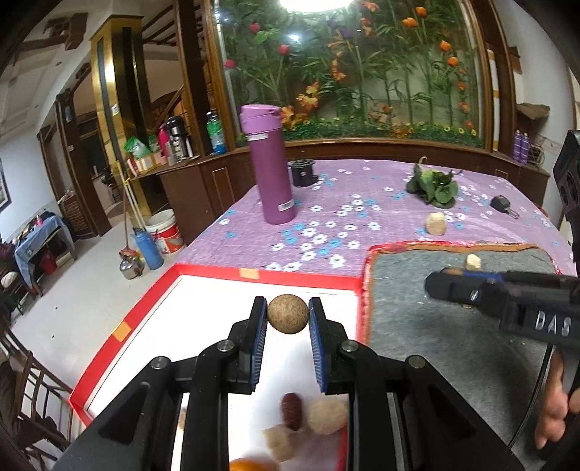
The estimated depth of the surface at (217, 81) from the camera is 114.2 cm.
From the viewpoint of this photo, the red tray located at (218, 272) is 29.6 cm away.
Of the brown ball located at (287, 313) and the surface at (376, 135), the one with the larger depth is the surface at (376, 135).
